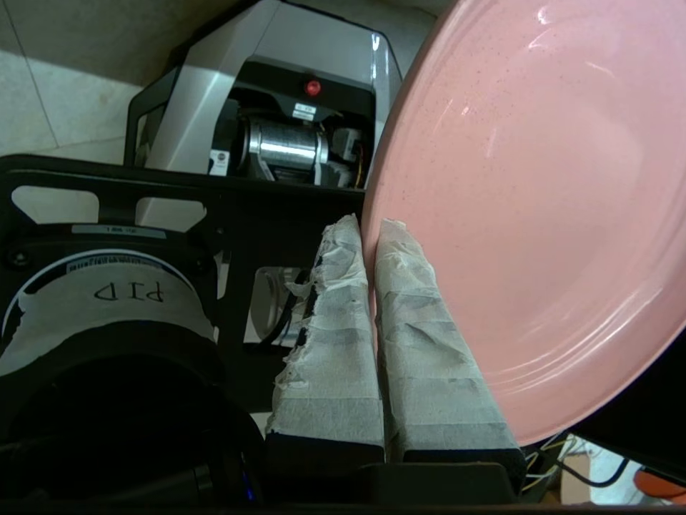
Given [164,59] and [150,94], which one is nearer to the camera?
[150,94]

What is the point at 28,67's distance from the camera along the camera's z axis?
85.2 cm

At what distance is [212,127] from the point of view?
0.801 metres

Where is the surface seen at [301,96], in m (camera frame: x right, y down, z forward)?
(-0.076, -0.288, 0.836)

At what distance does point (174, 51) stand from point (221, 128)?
148mm

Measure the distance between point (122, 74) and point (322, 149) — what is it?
1.430ft

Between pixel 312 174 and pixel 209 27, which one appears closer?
pixel 209 27

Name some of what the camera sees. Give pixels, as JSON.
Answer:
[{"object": "pink dish", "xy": [570, 200]}]

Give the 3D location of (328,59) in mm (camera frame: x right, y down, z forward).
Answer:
(-28, -353, 830)

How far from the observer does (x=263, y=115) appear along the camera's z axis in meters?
0.893

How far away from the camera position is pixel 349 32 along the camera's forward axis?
83.0 cm

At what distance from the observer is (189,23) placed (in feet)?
3.143

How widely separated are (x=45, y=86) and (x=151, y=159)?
11.90 inches

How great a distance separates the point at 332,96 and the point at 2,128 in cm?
64.2

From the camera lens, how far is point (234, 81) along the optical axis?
2.550 feet

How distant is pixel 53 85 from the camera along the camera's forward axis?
88.2cm

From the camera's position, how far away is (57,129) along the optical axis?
3.007ft
